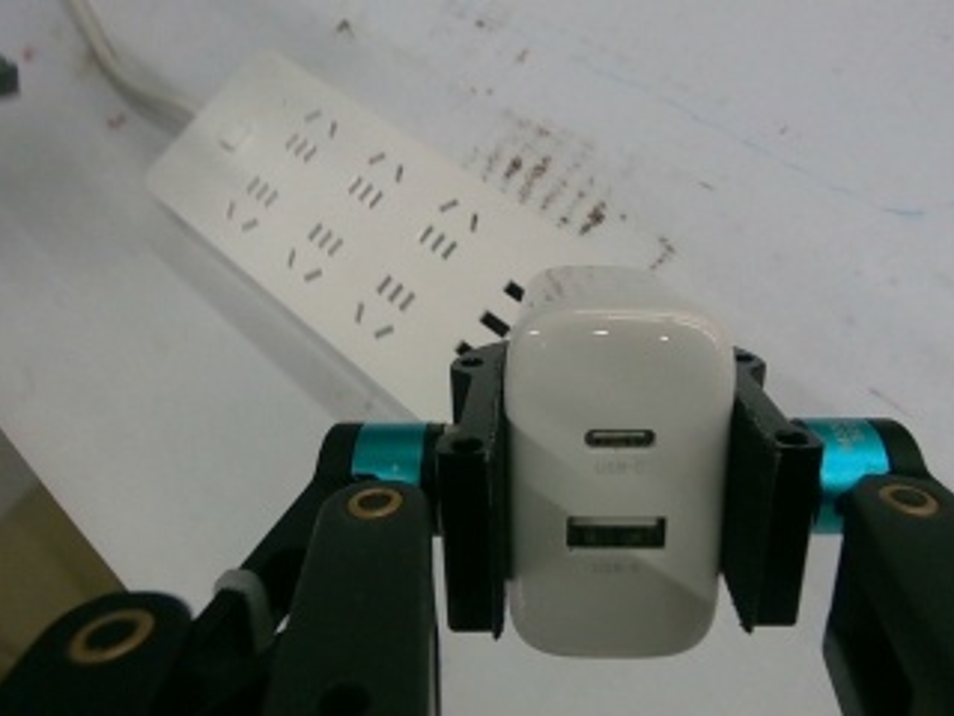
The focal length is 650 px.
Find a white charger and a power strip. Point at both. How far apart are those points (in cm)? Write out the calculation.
White charger: pixel (618, 383), depth ~ 8.6 cm
Power strip: pixel (392, 249), depth ~ 25.1 cm
Offset in the image plane ~ 8.0 cm
Depth offset = 25.1 - 8.6 = 16.5 cm
Straight-line distance = sqrt(offset in the image plane**2 + depth offset**2) = sqrt(8.0**2 + 16.5**2) = 18.3 cm
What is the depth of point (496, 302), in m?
0.23
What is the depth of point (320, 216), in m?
0.26
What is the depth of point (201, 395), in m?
0.28
